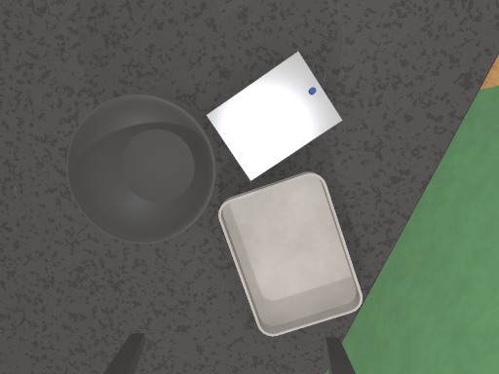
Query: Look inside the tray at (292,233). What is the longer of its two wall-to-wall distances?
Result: 0.144 metres
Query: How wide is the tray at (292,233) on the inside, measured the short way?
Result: 0.106 metres
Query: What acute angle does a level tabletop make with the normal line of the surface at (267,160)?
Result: 90 degrees
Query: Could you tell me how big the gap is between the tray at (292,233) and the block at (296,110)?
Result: 0.012 metres
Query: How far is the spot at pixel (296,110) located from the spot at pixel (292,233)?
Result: 0.127 metres
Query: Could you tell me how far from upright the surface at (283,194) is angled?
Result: 90 degrees
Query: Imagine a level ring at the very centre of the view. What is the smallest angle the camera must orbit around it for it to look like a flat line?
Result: 83 degrees
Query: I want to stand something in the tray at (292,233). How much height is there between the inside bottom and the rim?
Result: 0.016 metres
